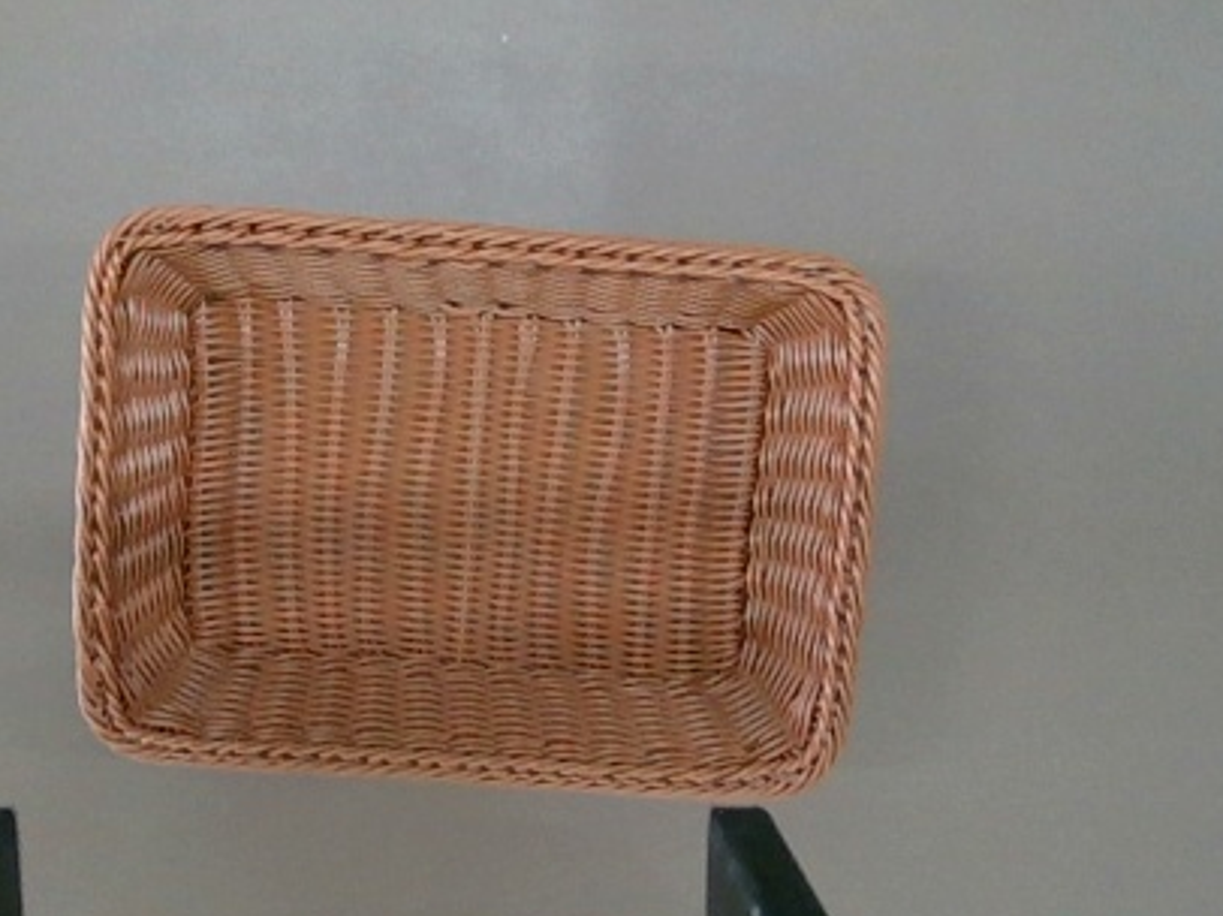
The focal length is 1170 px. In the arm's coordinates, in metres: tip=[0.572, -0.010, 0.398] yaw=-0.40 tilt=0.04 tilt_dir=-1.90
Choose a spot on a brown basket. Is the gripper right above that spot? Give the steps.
Brown basket: pixel (447, 498)
Spot straight below the gripper: (416, 414)
Error right in the image ≈ 0.014 m
Error up in the image ≈ -0.041 m
Image right, in the arm's axes = (cos(yaw), sin(yaw)) = (cos(-0.40), sin(-0.40)) = (0.921, -0.389)
Image up, in the arm's axes = (-sin(yaw), cos(yaw)) = (0.389, 0.921)
Move = error right · image right + error up · image up = 0.014 · (0.921, -0.389) + (-0.041) · (0.389, 0.921) = (-0.003, -0.043) m
Goal = tip + move = (0.572, -0.010) + (-0.003, -0.043) = (0.569, -0.053) m
Length of the move = √((-0.003)² + (-0.043)²) = 0.043 m
Lined up (within 0.02 m)? 0.043 ≥ 0.02, so no
